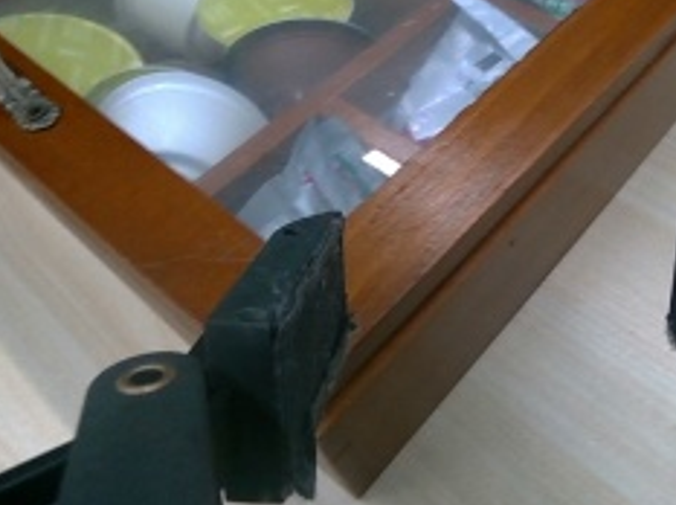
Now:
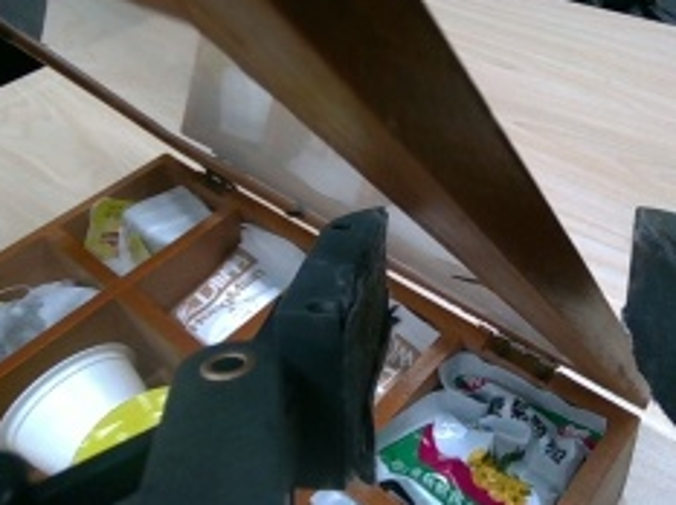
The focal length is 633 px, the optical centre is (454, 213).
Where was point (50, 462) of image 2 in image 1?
[170, 12]
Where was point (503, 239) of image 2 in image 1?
on the gripper
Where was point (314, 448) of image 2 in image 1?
on the gripper
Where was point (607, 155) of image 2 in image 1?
out of view
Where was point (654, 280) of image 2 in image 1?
on the gripper
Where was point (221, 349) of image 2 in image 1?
on the gripper
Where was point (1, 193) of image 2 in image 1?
out of view
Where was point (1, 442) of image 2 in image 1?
out of view
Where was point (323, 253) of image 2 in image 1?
on the gripper
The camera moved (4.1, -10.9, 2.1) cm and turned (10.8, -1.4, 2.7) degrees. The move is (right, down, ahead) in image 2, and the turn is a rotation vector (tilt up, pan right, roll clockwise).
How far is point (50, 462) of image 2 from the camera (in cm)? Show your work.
Match in image 1: (170, 12)
Lens distortion: small
Without the rotation = (170, 12) rotated by (-10.8, 1.4, -2.7) degrees = (193, 151)
Parallax in y = 151 - 462 = -311 px
Pixels from centre = 151 - 213 = -62 px
Depth = (focal length * move down - pixels from centre * move ahead) / parallax = (633 * (-10.9) - (-62) * 2.1) / (-311) = (-6899.7 - (-130.2)) / (-311) = -6769.5 / (-311) = 21.8 cm
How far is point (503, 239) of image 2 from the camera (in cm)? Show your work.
Match in image 1: it moves with the camera, so can't triangulate
Depth ~ 7.7 cm
